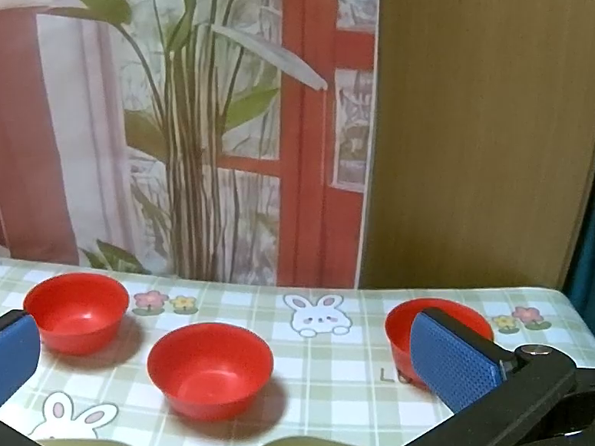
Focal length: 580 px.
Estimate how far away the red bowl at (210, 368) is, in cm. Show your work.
Physical span: about 11.5 cm
Opposite edges: (147, 371), (271, 371)
Apparent span = 271 - 147 = 124 px
Depth = focal length * physical span / apparent span = 580 * 11.5 / 124 = 53.8 cm
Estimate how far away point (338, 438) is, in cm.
47.7
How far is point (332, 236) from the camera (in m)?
0.72
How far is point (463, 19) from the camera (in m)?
0.62
